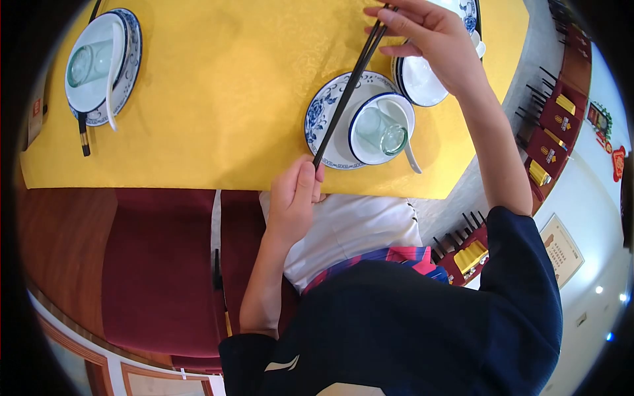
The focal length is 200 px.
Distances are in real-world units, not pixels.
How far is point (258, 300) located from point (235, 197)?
1.367 feet

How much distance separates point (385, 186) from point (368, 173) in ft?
0.224

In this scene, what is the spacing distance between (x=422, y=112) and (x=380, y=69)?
130mm

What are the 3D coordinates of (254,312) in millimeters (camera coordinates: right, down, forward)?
(-128, 192, 300)

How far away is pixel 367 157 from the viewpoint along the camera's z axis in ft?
0.961

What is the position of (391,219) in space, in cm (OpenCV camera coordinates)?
(14.9, 4.0, 45.9)

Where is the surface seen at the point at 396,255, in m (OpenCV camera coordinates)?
(0.152, 0.117, 0.420)

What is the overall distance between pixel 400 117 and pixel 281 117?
0.546ft

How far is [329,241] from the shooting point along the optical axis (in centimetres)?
47.6

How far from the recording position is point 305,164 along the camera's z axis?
24.1 cm

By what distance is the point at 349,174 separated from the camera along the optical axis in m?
0.369

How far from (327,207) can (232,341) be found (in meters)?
0.366

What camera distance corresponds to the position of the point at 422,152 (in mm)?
396

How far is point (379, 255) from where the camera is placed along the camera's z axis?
1.398ft

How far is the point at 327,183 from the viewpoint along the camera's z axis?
36.3cm

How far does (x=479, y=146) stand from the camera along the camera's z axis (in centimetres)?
19.9

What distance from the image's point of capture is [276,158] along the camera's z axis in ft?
0.961
